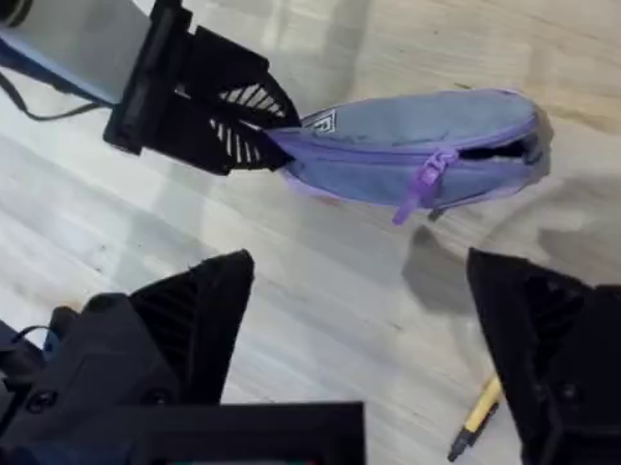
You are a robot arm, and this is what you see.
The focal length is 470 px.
A string stretched from the point at [444, 109] to the point at [104, 89] would measure 21.0 cm.
Of the point at [492, 406] and the point at [449, 142], the camera is farther from the point at [492, 406].
The scene depth at the point at [444, 109] is 31.3 cm.
The depth of the point at [527, 124] is 28.5 cm.
The distance from the camera to the point at [104, 89] is 28.2 cm.
Relative to the camera, the point at [34, 100] sits at a depth of 60.1 cm.
